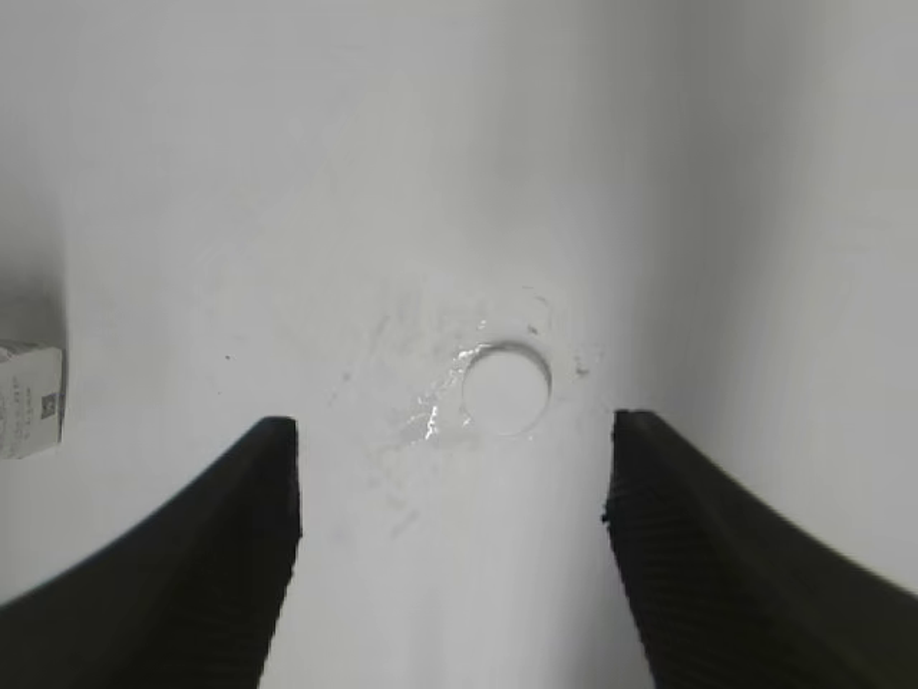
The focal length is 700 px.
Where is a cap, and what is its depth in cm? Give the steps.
Location: (508, 389)
Endpoints: (506, 339), (506, 435)
Span in pixels = 435 − 339 = 96 px
True span ≈ 4.4 cm
Distance from the camera = focal length × true span ÷ span in pixels = 700 × 4.4 ÷ 96 = 32.1 cm
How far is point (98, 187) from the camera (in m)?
0.335
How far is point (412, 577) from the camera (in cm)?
34.2
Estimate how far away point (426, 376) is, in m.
0.326
